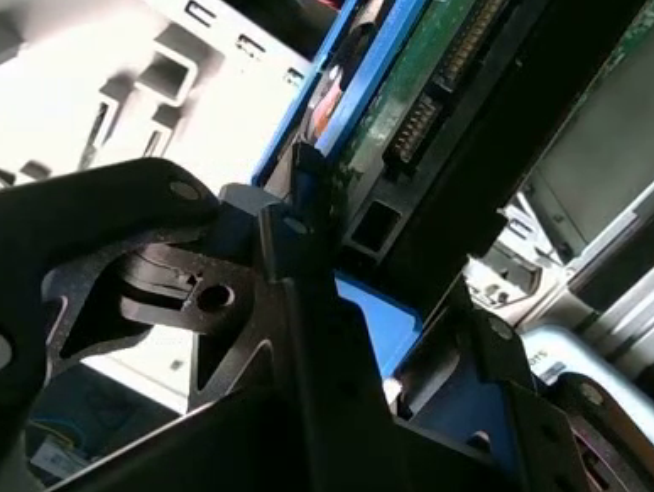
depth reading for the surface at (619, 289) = 30cm.
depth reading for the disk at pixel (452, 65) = 12cm.
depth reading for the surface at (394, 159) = 13cm.
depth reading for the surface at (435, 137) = 12cm.
